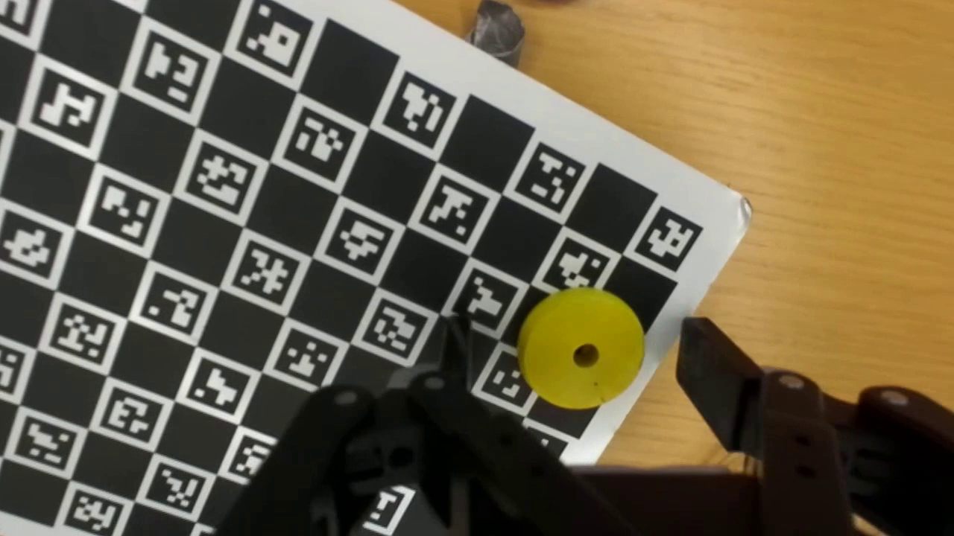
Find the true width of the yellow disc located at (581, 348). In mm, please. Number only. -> 37
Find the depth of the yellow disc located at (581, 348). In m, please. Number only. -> 0.17
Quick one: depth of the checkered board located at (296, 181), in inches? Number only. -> 6
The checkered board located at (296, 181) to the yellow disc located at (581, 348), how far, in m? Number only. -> 0.10
